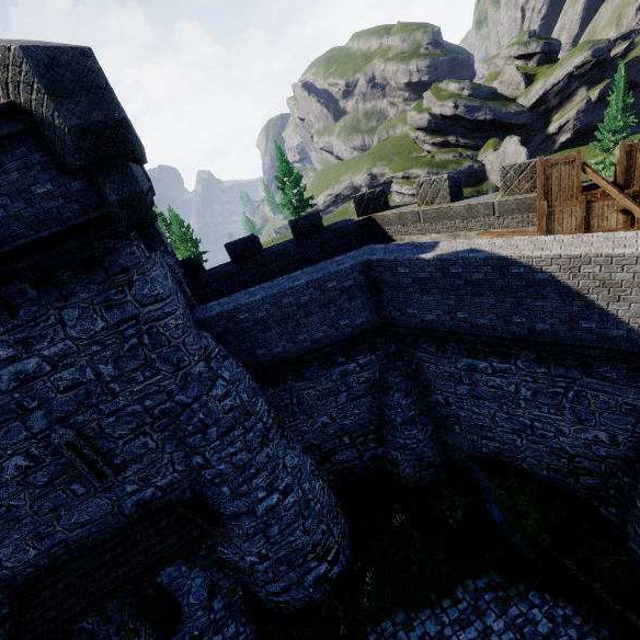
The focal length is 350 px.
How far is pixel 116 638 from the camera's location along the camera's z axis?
39.2ft

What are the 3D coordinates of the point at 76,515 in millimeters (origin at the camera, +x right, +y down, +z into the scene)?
(-6655, 5332, 9764)

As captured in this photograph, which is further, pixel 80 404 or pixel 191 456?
pixel 191 456

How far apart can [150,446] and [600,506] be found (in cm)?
1468

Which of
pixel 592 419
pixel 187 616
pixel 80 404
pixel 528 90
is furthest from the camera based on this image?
pixel 528 90

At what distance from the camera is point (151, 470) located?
10.2m

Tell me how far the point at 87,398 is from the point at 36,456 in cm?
189

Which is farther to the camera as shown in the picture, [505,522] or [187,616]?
[187,616]

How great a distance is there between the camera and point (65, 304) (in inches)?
308

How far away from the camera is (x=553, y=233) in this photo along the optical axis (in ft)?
34.6

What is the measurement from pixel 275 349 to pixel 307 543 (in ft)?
22.4

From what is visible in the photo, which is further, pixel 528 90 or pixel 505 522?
pixel 528 90

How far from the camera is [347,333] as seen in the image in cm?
1233

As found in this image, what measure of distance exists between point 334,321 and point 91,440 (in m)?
7.64

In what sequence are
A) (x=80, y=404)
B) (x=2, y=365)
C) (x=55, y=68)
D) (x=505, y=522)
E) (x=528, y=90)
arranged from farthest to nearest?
(x=528, y=90), (x=505, y=522), (x=80, y=404), (x=2, y=365), (x=55, y=68)

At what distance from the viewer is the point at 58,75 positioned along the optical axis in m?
5.84

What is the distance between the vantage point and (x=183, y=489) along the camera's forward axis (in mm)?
10836

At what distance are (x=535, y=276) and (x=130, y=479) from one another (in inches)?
474

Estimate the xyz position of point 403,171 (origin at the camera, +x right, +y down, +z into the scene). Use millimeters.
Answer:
(14339, -25394, 59144)

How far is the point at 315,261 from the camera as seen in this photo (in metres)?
15.2

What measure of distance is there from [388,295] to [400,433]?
622 cm

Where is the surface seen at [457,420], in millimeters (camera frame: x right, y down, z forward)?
(5421, 3935, 13875)

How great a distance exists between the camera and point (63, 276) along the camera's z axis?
7.61 meters
